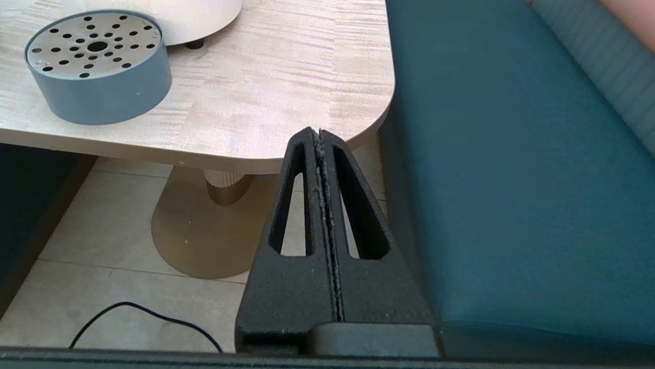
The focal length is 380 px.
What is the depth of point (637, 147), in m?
0.713
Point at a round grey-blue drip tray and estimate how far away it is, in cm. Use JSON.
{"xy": [95, 55], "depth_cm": 33.2}
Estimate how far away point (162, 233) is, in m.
1.010
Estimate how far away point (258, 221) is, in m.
1.039
